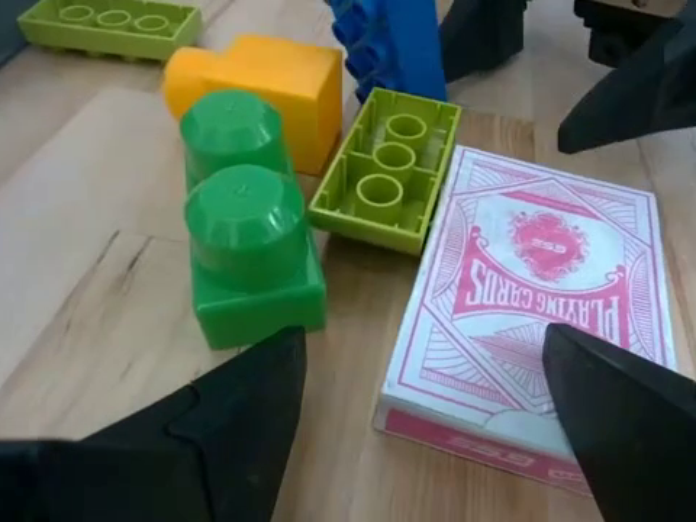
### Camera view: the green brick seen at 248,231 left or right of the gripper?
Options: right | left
left

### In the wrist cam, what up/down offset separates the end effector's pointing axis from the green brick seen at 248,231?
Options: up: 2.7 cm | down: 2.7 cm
up: 2.7 cm

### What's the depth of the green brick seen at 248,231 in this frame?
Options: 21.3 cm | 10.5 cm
10.5 cm

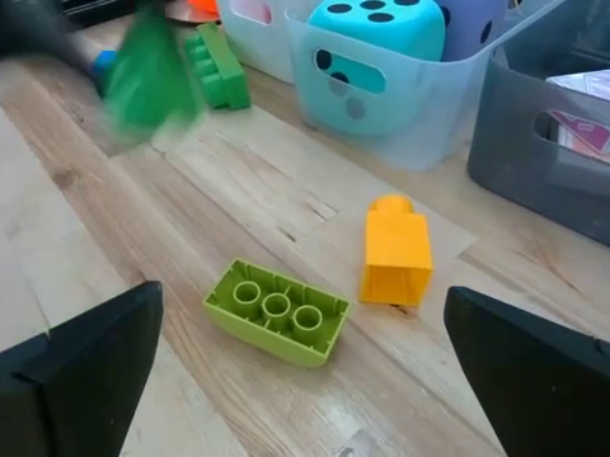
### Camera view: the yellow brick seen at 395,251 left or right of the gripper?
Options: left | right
right

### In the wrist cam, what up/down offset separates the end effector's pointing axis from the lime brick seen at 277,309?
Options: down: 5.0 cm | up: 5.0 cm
down: 5.0 cm

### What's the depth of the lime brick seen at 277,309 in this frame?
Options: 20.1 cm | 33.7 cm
20.1 cm

